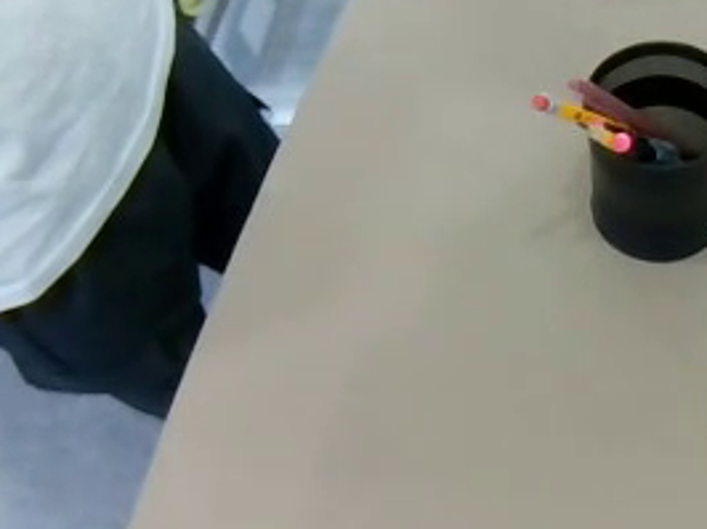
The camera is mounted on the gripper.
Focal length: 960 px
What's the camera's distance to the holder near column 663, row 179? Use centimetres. 46.1
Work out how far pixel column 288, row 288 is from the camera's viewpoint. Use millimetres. 590
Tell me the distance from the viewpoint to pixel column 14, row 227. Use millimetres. 731
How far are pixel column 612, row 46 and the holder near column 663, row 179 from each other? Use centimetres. 18.7
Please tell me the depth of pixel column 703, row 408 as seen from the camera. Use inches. 19.2
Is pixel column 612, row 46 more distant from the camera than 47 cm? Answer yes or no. yes
